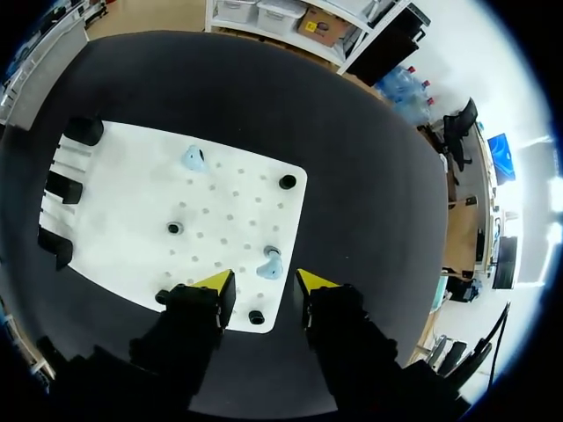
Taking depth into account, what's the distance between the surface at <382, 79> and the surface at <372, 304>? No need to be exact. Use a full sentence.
Taking depth into account, the surface at <382, 79> and the surface at <372, 304> are 185 centimeters apart.
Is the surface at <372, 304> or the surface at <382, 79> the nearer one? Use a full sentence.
For the surface at <372, 304> versus the surface at <382, 79>, closer to the camera is the surface at <372, 304>.
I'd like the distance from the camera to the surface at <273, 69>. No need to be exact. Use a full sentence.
The distance between the camera and the surface at <273, 69> comes out to 18 centimeters.
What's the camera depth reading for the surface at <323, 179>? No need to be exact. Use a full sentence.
The distance from the camera to the surface at <323, 179> is 18 centimeters.
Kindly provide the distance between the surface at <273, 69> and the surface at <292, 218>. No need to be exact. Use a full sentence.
The distance separating the surface at <273, 69> and the surface at <292, 218> is roughly 18 centimeters.
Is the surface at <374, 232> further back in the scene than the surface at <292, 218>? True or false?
True.
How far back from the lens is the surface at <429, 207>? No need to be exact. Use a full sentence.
The distance between the camera and the surface at <429, 207> comes out to 24 centimeters.
